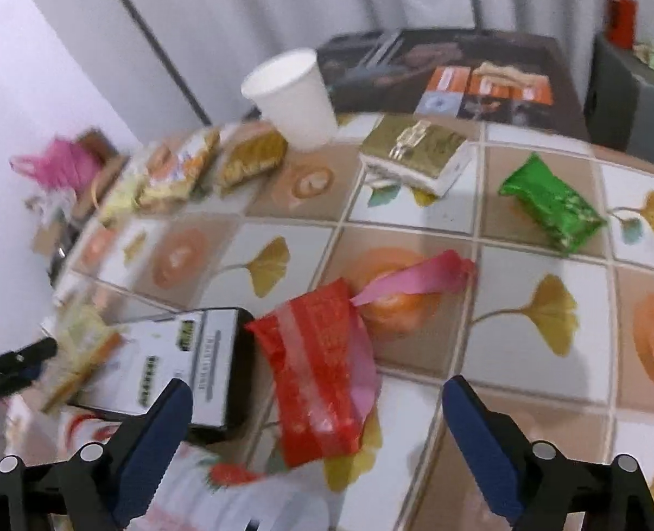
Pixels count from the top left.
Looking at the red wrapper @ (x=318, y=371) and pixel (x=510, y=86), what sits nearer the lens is the red wrapper @ (x=318, y=371).
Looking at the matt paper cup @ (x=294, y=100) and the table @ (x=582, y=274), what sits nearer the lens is the table.
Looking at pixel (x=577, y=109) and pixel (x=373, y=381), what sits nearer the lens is pixel (x=373, y=381).
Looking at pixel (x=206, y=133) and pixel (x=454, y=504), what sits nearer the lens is pixel (x=454, y=504).
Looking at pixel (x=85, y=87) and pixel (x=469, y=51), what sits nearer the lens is pixel (x=469, y=51).
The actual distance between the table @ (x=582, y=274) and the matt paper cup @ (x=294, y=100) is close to 22 centimetres.
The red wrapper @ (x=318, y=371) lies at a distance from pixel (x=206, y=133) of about 28 centimetres.
